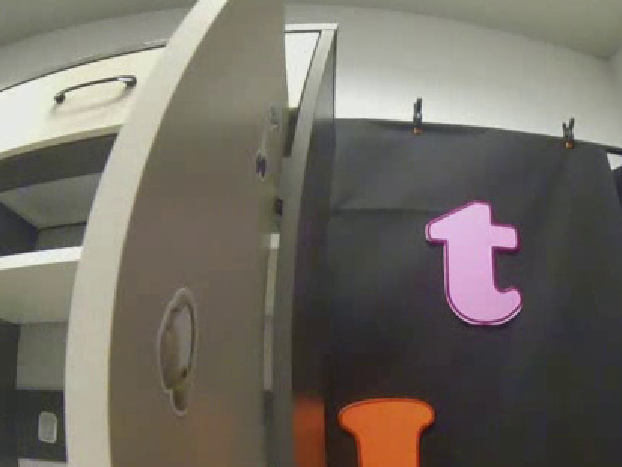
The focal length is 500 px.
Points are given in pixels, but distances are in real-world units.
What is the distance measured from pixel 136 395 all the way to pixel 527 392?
0.854 meters

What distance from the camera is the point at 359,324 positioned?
2.937 ft

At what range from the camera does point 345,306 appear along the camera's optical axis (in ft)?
2.997

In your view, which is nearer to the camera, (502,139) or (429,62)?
(502,139)

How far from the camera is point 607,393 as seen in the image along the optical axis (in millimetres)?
777

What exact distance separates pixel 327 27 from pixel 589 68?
2.102m

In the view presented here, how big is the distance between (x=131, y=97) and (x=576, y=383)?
94.1 cm

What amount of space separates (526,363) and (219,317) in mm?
772

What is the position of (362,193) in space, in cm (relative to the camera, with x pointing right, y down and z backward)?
(10.6, -9.7, -104.5)

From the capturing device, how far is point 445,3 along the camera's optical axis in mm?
2137

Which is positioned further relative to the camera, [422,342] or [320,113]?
[422,342]

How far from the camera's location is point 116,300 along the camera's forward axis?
0.144 metres

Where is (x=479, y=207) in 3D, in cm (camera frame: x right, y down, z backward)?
(35.8, -7.3, -100.7)

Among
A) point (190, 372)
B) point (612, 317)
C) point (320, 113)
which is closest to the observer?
point (190, 372)

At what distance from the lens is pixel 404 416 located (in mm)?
801

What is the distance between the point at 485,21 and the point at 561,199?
5.472 ft

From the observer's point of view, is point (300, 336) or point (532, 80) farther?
point (532, 80)

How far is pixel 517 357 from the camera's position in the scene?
837mm

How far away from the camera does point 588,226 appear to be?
3.221 feet

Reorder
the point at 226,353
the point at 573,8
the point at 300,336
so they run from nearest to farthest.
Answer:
the point at 226,353 → the point at 300,336 → the point at 573,8

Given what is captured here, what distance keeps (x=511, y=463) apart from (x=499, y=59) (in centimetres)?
200.2

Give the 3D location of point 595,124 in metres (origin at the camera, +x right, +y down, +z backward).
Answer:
(1.181, -0.633, -1.856)

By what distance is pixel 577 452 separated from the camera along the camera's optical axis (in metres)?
0.727
